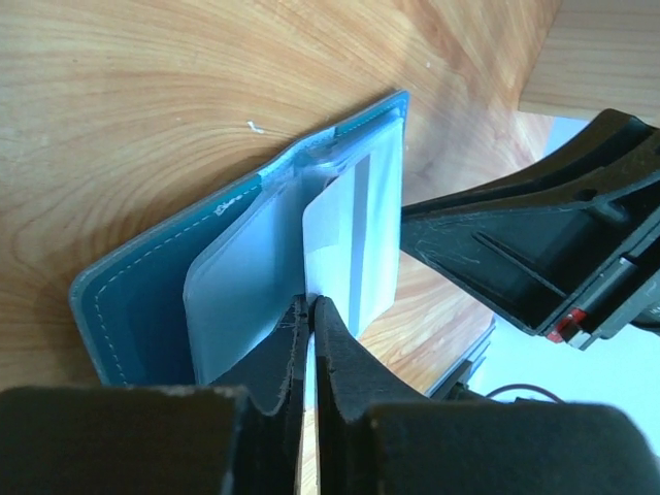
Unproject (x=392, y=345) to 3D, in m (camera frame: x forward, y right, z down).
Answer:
(0.303, 0.042, 0.067)

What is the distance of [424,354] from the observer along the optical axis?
391mm

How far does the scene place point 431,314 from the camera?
1.211 ft

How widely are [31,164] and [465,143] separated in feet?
0.928

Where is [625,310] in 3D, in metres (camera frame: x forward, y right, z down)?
(0.193, 0.126, 0.027)

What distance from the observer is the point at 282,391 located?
0.241 feet

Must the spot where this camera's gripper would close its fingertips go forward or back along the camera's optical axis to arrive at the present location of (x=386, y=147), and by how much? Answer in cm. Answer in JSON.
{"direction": "forward", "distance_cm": 2.1}

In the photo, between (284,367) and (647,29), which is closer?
(284,367)

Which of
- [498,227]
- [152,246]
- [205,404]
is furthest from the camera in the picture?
[498,227]

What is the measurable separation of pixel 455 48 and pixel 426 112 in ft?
0.141

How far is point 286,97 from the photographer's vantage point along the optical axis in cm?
13.4

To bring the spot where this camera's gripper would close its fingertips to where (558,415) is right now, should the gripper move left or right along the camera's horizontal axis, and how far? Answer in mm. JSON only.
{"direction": "right", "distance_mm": 23}

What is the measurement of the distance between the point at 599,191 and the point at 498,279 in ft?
0.181

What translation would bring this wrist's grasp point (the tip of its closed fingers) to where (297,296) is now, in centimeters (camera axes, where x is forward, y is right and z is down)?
(-0.8, -0.4, -0.3)

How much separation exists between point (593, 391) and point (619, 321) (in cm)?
62.6

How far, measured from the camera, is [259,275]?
0.128 m

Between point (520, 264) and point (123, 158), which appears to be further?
point (520, 264)

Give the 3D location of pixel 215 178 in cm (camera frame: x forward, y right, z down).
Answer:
(11.9, -3.1, -1.8)

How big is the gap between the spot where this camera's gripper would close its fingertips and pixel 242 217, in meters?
0.043

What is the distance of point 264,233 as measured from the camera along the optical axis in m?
0.127

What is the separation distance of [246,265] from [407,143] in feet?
0.434

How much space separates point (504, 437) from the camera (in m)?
0.031

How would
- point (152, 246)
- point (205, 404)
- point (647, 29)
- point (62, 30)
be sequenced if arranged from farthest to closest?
point (647, 29) > point (152, 246) > point (62, 30) > point (205, 404)

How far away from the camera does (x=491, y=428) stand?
0.104 ft

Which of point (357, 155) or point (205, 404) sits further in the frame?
point (357, 155)

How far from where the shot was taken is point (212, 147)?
0.376 ft
